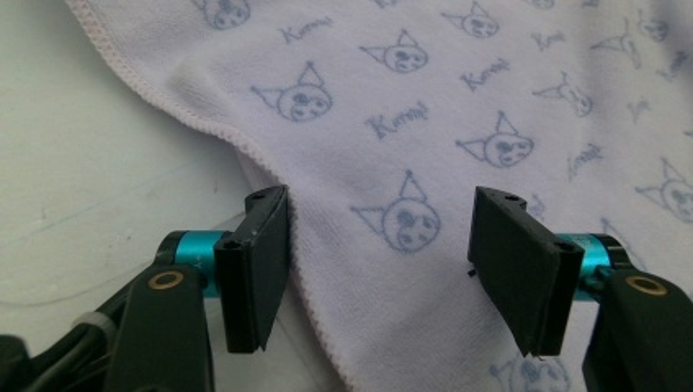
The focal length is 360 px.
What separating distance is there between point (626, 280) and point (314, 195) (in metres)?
0.07

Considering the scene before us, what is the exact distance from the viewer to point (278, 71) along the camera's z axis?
130mm

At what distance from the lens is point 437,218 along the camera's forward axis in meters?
0.10

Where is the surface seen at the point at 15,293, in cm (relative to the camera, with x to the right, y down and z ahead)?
(-8.6, 2.5, 9.2)

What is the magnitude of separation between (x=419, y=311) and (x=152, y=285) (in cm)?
6.1

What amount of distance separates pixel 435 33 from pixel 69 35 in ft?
0.50

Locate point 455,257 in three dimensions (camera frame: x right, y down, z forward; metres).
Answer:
(0.030, 0.017, 0.098)

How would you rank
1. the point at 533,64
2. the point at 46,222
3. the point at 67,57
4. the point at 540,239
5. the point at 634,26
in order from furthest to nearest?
the point at 634,26, the point at 533,64, the point at 67,57, the point at 46,222, the point at 540,239

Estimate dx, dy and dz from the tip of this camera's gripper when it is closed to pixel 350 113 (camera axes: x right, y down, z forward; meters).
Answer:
(-0.008, -0.036, 0.010)

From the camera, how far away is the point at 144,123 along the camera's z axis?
122 mm

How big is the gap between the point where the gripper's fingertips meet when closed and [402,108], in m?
0.04

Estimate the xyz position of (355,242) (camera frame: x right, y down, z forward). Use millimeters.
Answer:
(2, 13, 96)

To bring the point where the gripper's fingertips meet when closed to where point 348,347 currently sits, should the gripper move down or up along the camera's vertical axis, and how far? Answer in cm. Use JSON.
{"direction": "down", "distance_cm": 2.8}

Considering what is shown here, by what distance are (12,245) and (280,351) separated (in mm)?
80

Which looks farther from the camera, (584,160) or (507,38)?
(507,38)

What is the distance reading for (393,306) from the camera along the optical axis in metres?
0.09

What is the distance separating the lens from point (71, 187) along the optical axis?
0.11 m

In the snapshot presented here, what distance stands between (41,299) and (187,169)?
5.1cm

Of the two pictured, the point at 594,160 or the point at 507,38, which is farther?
the point at 507,38

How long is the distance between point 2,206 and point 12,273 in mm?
22

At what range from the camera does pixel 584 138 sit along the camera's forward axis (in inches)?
5.67

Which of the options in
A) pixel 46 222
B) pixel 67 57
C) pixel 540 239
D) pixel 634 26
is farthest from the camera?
pixel 634 26

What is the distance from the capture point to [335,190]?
0.10m

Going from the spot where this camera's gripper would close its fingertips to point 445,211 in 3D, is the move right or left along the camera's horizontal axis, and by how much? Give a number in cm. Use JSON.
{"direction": "right", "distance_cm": 1.9}

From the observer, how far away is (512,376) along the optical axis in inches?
3.31

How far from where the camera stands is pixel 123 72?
11.5cm
